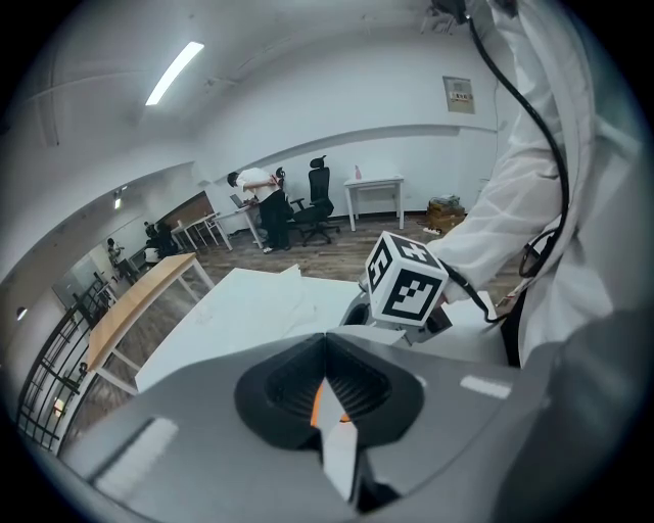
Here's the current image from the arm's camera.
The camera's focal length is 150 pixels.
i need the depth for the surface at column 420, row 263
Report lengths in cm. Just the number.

13.5

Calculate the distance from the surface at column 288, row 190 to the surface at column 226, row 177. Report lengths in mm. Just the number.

1321

